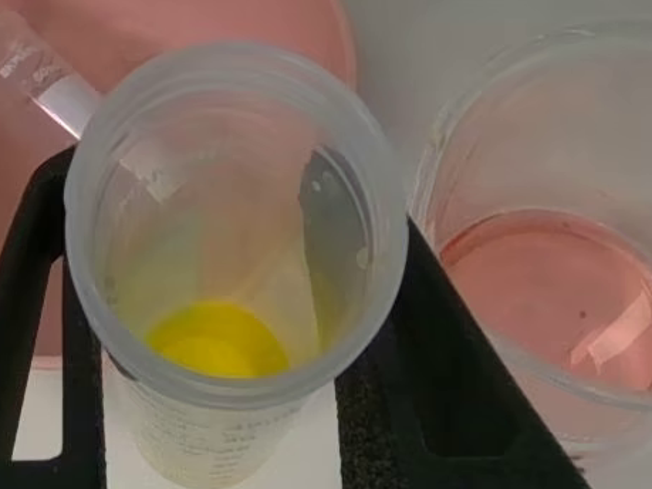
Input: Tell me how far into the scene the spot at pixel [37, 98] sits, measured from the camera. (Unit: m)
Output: 0.259 m
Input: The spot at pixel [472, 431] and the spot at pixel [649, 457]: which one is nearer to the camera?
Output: the spot at pixel [472, 431]
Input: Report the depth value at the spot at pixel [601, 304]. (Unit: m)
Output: 0.290 m
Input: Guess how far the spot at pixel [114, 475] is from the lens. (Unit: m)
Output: 0.283 m
